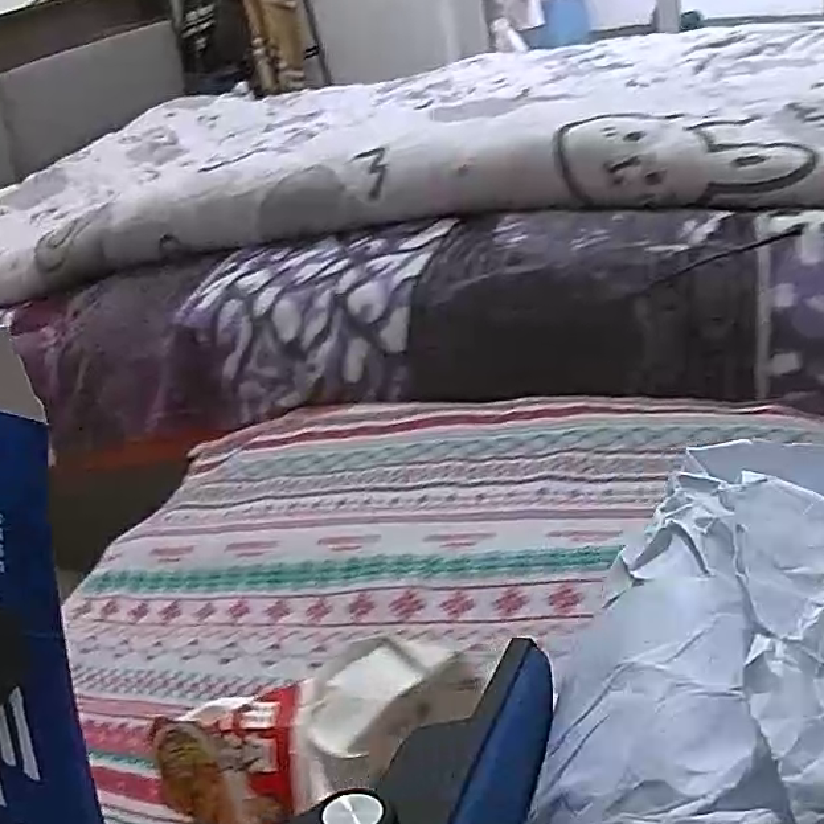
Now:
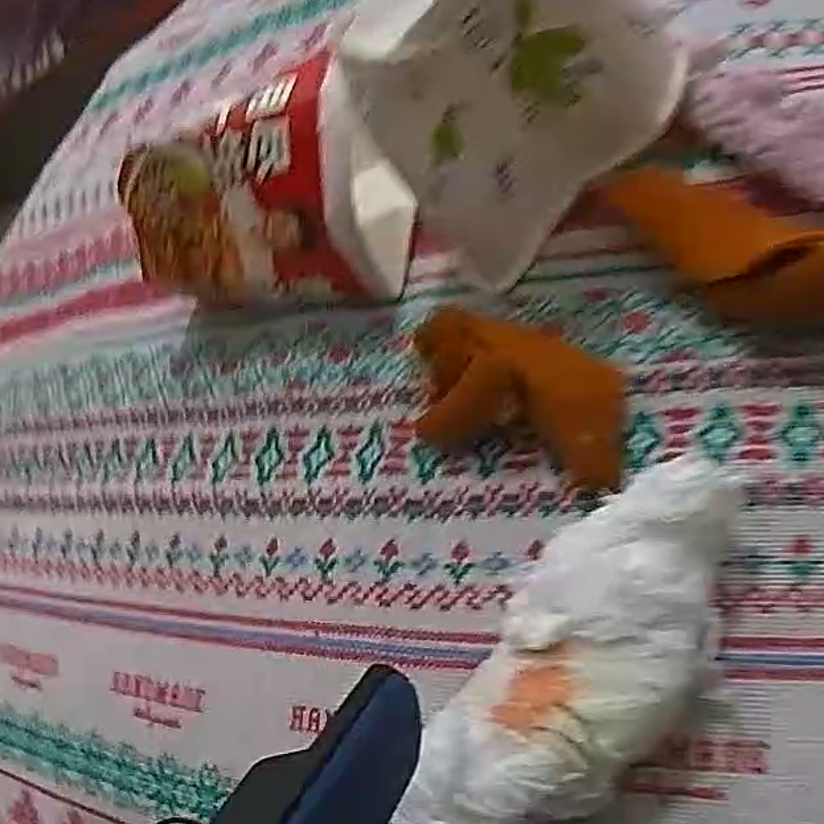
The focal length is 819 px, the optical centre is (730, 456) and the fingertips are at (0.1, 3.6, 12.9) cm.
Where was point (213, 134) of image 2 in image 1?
[218, 730]
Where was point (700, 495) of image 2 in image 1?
out of view
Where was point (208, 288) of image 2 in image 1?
out of view
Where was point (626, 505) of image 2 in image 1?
out of view
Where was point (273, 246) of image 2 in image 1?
[260, 816]
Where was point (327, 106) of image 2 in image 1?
[298, 737]
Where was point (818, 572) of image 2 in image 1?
out of view
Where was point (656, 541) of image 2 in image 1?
out of view
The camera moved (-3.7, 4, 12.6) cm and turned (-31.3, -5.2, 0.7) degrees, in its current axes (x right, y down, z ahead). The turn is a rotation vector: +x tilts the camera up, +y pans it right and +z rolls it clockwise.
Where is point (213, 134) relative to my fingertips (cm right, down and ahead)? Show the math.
In image 1: (218, 730)
Lens distortion: too large to triangulate
Depth ≈ 17.7 cm
Right of the camera ≈ -14.1 cm
Down from the camera ≈ -8.8 cm
From the fingertips = (right, down, depth) - fingertips = (-14.1, -8.8, 17.7) - (0.1, 3.6, 12.9) = (-14.2, -12.4, 4.8) cm
Between the fingers? no
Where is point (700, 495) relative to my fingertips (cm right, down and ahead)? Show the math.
In image 1: out of view, so can't triangulate
Depth ≈ 15.3 cm
Right of the camera = (x - centre x) * depth / focal length = (700 - 730) * 15.3 / 819 = -0.6 cm
Down from the camera = (y - centre y) * depth / focal length = (495 - 456) * 15.3 / 819 = 0.7 cm
From the fingertips = (right, down, depth) - fingertips = (-0.6, 0.7, 15.3) - (0.1, 3.6, 12.9) = (-0.7, -2.9, 2.4) cm
Between the fingers? no
